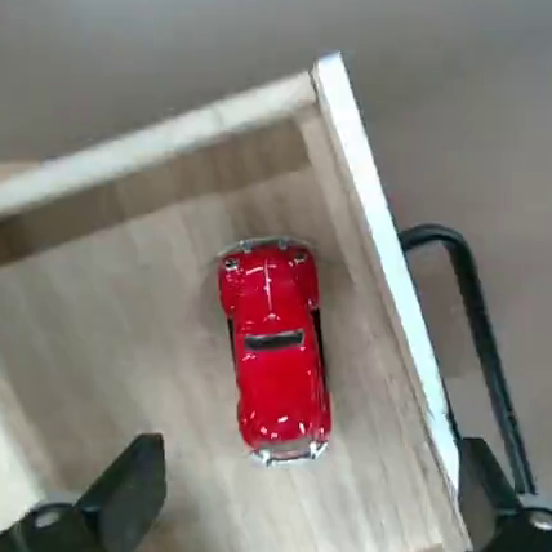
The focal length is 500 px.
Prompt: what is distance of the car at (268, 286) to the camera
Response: 221 millimeters

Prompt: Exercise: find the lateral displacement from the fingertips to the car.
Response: left: 25 millimeters

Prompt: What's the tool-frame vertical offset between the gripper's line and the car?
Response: up: 40 millimeters

